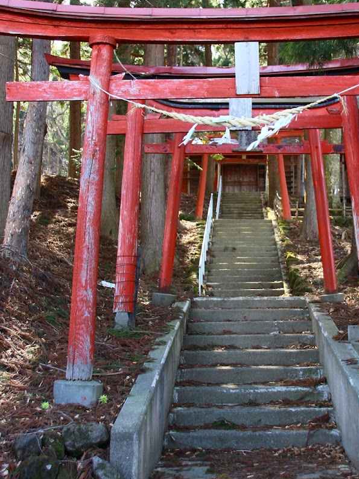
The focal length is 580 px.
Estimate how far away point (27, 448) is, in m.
4.188
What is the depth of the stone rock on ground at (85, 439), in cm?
437.5
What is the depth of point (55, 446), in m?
4.242
